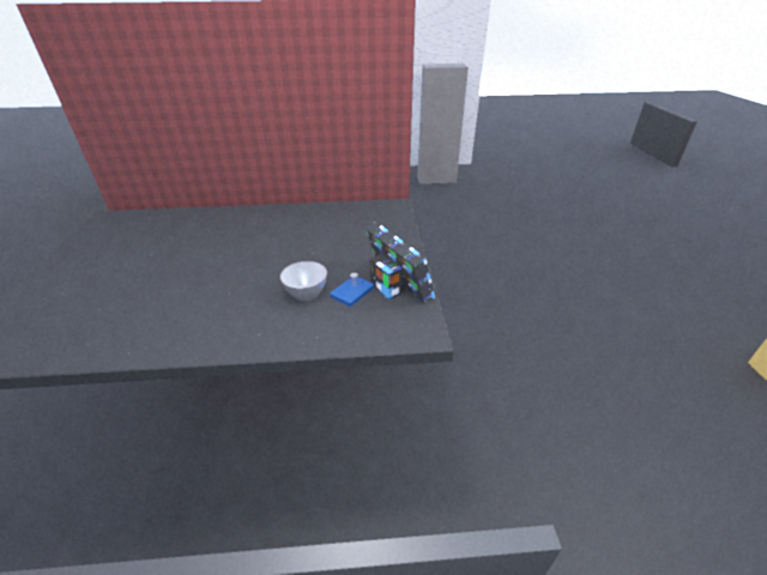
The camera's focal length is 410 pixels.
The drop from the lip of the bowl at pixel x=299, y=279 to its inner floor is 4.4 centimeters.
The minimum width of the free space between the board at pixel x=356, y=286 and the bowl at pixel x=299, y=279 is 1.7 centimeters.
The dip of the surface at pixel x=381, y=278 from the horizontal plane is 90°.
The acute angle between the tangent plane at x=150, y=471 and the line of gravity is 90°.
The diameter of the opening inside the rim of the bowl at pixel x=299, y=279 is 8.5 centimeters.
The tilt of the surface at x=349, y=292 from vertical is 89°.
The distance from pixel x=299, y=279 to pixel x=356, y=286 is 12.2 centimeters.
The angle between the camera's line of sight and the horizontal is 37°.
